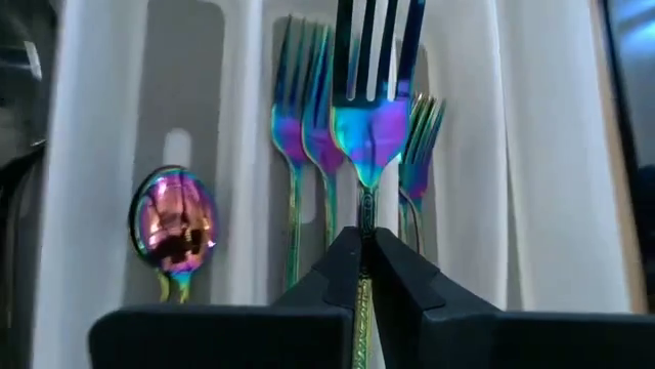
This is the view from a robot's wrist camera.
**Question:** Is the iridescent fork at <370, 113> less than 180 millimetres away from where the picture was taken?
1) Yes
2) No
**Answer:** 1

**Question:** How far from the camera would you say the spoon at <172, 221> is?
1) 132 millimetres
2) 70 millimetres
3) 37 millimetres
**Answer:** 1

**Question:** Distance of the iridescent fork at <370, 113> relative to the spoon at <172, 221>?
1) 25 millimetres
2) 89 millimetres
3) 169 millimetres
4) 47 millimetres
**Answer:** 2

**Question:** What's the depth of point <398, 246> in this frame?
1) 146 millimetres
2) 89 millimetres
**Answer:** 2

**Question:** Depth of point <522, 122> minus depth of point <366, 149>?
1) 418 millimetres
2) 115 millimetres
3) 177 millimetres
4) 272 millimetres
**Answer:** 2

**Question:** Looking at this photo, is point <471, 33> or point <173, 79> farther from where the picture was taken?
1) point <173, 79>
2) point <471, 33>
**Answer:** 2

